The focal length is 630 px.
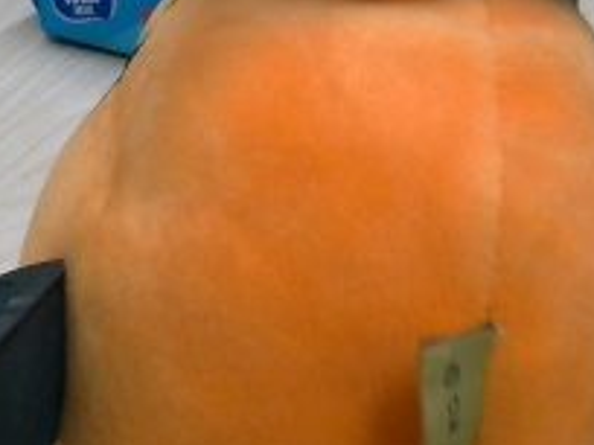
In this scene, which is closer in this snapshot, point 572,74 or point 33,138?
point 572,74

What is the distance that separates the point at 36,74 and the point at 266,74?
0.814ft

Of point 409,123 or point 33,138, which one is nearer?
point 409,123

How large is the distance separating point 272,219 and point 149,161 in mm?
18

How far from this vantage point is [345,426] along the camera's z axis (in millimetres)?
66

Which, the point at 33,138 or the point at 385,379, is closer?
the point at 385,379

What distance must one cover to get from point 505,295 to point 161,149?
1.63 inches

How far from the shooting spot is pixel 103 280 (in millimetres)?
75

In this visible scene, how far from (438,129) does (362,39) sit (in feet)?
0.043

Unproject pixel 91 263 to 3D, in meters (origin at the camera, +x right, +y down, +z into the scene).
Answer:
(-0.026, 0.005, 0.077)

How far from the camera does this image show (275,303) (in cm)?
6.6

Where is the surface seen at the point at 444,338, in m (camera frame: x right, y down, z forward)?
(0.015, 0.012, 0.065)

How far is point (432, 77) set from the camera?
0.225ft

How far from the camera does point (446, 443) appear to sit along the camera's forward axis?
0.214ft

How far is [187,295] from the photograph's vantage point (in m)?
0.069

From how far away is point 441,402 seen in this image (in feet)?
0.210

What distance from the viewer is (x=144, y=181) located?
0.247 ft

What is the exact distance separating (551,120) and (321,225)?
27 mm

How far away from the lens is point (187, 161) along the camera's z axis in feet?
0.235

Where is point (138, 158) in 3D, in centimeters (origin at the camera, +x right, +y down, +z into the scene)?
(-1.9, -0.8, 7.7)

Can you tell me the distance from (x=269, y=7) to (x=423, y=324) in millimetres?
40
